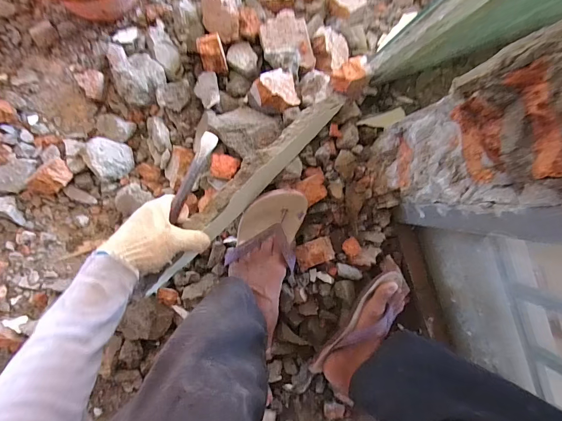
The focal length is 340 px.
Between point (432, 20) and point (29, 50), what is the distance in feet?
2.380

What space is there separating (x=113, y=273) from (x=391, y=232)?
1.645 ft

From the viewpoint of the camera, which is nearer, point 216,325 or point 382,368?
point 216,325

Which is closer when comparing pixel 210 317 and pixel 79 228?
pixel 210 317

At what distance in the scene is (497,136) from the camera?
0.306 metres

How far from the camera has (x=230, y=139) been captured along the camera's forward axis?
59.0 centimetres

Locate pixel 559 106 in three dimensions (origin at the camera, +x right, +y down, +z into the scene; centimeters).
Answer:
(18.5, -6.9, 22.9)

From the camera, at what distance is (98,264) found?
372 mm

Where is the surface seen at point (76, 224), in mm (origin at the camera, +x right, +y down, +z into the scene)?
(-405, 28, 681)

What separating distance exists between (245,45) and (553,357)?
0.772 meters

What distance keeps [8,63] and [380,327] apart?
871 millimetres

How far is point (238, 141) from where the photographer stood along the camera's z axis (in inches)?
23.34

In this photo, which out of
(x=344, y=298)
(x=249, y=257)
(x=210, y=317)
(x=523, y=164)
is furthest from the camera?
(x=344, y=298)

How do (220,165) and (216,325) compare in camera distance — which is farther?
(220,165)

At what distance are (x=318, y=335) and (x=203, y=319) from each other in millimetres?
383

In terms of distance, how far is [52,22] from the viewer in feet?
2.156

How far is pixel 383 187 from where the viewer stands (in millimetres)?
619

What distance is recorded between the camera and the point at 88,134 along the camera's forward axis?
68.2cm

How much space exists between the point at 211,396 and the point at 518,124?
312 millimetres

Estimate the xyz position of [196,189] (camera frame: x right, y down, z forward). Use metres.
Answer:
(-0.154, -0.038, 0.627)

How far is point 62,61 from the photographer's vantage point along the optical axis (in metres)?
0.676

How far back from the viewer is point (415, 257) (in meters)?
0.705

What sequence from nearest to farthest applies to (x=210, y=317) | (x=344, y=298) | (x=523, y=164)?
(x=523, y=164), (x=210, y=317), (x=344, y=298)
